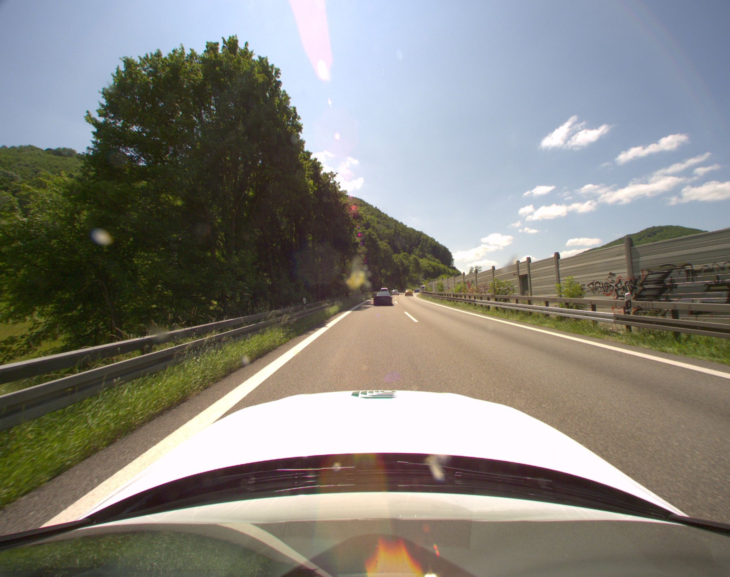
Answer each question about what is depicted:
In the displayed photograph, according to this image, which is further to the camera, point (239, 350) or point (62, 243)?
point (62, 243)

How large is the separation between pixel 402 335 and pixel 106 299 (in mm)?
15290

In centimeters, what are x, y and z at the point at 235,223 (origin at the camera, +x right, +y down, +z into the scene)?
(-842, -391, 1706)

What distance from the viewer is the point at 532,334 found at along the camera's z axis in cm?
889

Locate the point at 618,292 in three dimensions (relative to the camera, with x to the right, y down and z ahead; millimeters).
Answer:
(9649, 214, 10619)

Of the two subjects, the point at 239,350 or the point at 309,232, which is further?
the point at 309,232

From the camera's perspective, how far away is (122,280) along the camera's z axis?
548 inches

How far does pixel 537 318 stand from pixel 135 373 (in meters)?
13.5

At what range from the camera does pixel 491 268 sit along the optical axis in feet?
73.8

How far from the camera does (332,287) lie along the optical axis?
3065 centimetres

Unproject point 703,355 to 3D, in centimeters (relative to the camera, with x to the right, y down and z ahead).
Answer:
(705, 143, 578)

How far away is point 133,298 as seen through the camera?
13.3 meters

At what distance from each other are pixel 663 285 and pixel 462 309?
38.7ft

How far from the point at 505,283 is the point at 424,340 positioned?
12.3 metres

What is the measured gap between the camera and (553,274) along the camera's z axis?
14508 mm

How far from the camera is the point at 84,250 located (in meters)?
12.0

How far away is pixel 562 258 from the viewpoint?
13765mm

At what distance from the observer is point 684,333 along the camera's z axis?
6.98 metres

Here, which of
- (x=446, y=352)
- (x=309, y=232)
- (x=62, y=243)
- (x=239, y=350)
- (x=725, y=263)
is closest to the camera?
(x=239, y=350)

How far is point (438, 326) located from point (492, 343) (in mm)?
3734

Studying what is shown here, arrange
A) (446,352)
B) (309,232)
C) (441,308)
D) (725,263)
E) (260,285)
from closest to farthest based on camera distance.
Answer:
1. (446,352)
2. (725,263)
3. (260,285)
4. (441,308)
5. (309,232)

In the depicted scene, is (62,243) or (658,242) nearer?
(658,242)

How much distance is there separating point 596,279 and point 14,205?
23100 millimetres
